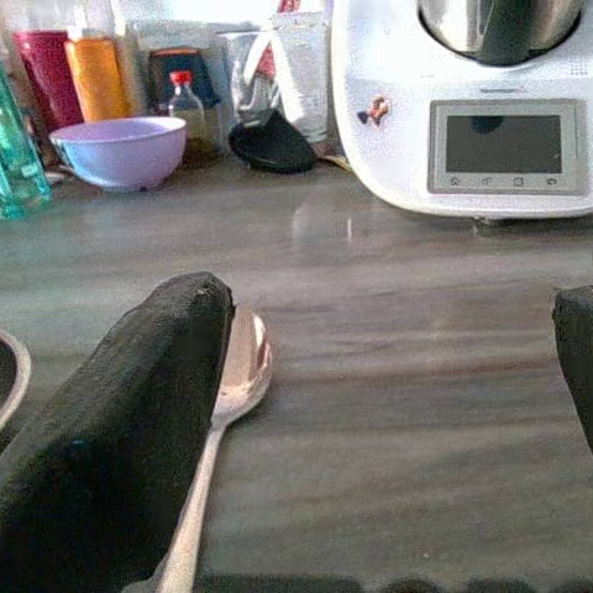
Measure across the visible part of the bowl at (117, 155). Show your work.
Real span ≈ 12.2 cm
Edges: (63, 160), (183, 150)
Span in the image = √((183 − 63)² + (160 − 150)²) = 120 px
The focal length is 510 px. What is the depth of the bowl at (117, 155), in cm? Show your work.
Distance from the camera = focal length × real span ÷ span in the image = 510 × 12.2 ÷ 120 = 51.9 cm
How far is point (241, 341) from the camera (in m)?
0.256
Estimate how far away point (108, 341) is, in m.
0.071
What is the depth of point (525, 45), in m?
0.413
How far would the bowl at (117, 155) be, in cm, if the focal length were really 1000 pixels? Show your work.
Distance from the camera = focal length × real span ÷ span in the image = 1000 × 12.2 ÷ 120 = 101.7 cm
